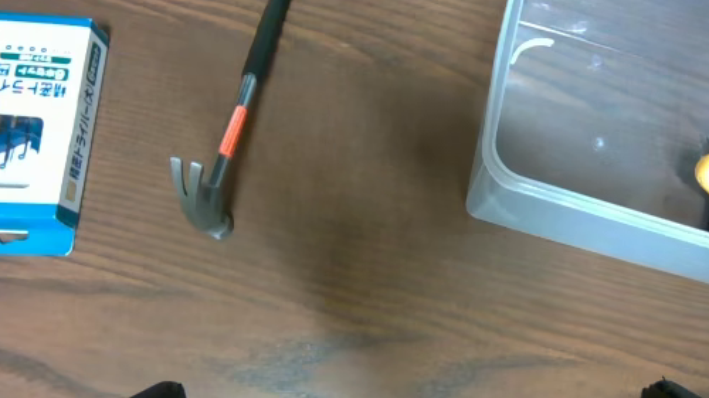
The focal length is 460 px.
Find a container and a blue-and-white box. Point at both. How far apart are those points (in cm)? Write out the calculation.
Container: pixel (640, 67), depth: about 35.3 cm
Blue-and-white box: pixel (33, 55), depth: about 27.8 cm
Offset across the image: about 40.7 cm
Depth offset = 35.3 - 27.8 = 7.5 cm
Total distance = sqrt(offset across the image^2 + depth offset^2) = sqrt(40.7^2 + 7.5^2) = 41.4 cm
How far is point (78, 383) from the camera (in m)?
0.26
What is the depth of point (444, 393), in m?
0.28
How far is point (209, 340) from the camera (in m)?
0.27
